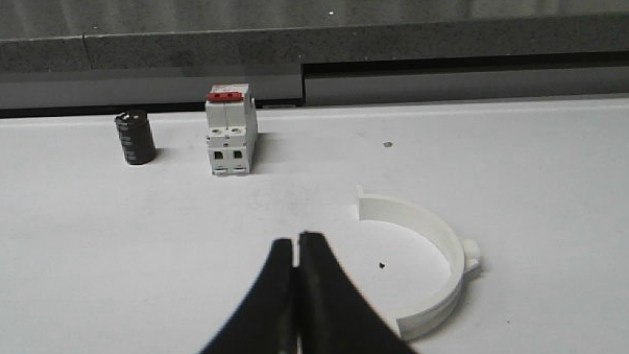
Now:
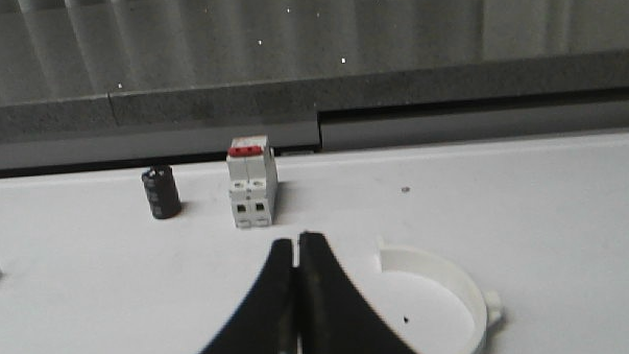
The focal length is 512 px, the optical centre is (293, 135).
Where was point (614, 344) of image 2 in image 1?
[591, 295]
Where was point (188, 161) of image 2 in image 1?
[165, 110]
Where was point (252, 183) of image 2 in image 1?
[231, 130]
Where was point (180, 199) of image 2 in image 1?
[155, 146]
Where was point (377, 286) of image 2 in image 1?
[354, 235]
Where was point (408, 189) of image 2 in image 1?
[390, 144]
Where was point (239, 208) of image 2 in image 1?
[216, 155]
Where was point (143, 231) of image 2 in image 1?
[115, 175]
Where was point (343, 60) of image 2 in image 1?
[331, 12]
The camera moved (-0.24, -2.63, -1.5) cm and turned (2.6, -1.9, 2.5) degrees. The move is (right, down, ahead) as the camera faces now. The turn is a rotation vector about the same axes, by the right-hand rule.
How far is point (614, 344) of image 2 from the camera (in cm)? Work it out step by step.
Match in image 1: (591, 295)
Lens distortion: small
Corrected for the turn = (591, 295) rotated by (-2.6, 1.9, -2.5) degrees = (626, 310)
Parallax in y = 310 - 344 = -34 px
Pixels from centre = 310 - 135 = 175 px
Depth = (focal length × move down - pixels from centre × move ahead) / parallax = (512 × (-2.63) - 175 × (-1.5)) / (-34) = (-1346.56 - (-262.5)) / (-34) = -1084.06 / (-34) = 31.9 cm
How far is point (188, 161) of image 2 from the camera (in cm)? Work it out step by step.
Match in image 1: (165, 110)
Lens distortion: small
Corrected for the turn = (165, 110) rotated by (-2.6, 1.9, -2.5) degrees = (183, 139)
Parallax in y = 139 - 161 = -22 px
Pixels from centre = 139 - 135 = 4 px
Depth = (focal length × move down - pixels from centre × move ahead) / parallax = (512 × (-2.63) - 4 × (-1.5)) / (-22) = (-1346.56 - (-6)) / (-22) = -1340.56 / (-22) = 60.9 cm
